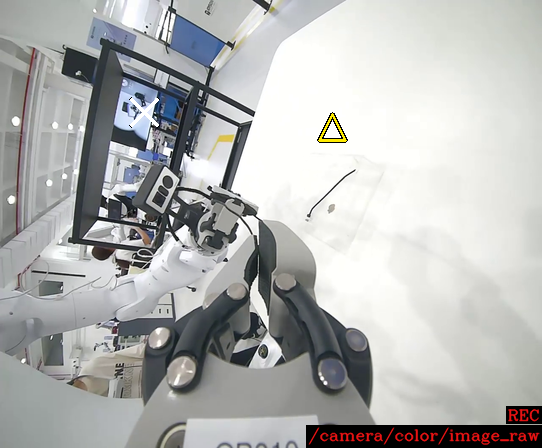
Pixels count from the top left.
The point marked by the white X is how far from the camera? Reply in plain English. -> Its depth is about 343.5 centimeters.
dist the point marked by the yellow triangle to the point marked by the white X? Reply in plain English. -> Looks like 418.5 centimeters.
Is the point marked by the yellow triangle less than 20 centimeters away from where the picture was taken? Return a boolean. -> False
